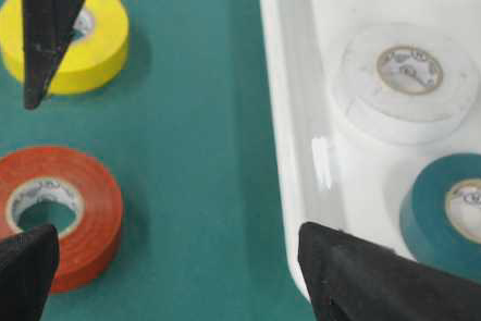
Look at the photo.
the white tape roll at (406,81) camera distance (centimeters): 40
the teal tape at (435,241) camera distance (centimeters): 34
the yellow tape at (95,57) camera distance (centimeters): 38
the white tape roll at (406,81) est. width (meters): 0.07
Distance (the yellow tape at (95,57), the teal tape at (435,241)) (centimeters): 20
